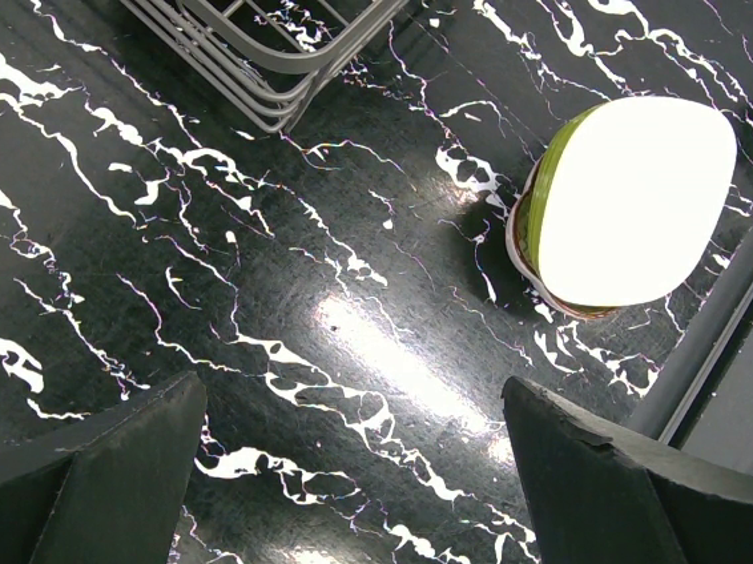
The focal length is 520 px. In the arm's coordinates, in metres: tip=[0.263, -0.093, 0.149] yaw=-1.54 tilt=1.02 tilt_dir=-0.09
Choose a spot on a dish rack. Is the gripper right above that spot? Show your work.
Dish rack: pixel (270, 53)
Where the gripper would land: (307, 394)
Error right in the image ≈ -0.027 m
Error up in the image ≈ 0.115 m
Image right, in the arm's axes = (cos(yaw), sin(yaw)) = (cos(-1.54), sin(-1.54)) = (0.031, -1.000)
Image up, in the arm's axes = (-sin(yaw), cos(yaw)) = (1.000, 0.031)
Move = error right × image right + error up × image up = -0.027 × (0.031, -1.000) + 0.115 × (1.000, 0.031) = (0.114, 0.031) m
Target = tip + move = (0.263, -0.093) + (0.114, 0.031) = (0.377, -0.062) m
Distance to move = √(0.114² + 0.031²) = 0.118 m
Lined up (within 0.02 m)? 0.118 ≥ 0.02, so no
